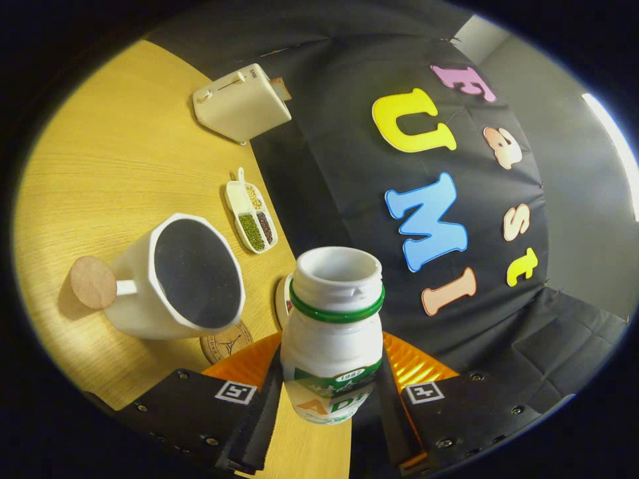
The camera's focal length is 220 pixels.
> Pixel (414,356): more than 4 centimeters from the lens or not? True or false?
True.
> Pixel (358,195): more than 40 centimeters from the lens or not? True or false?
True.
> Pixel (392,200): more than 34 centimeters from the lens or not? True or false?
True.
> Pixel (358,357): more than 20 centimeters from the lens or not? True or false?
False.
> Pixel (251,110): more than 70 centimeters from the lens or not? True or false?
False.
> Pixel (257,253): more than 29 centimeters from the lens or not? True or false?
True.
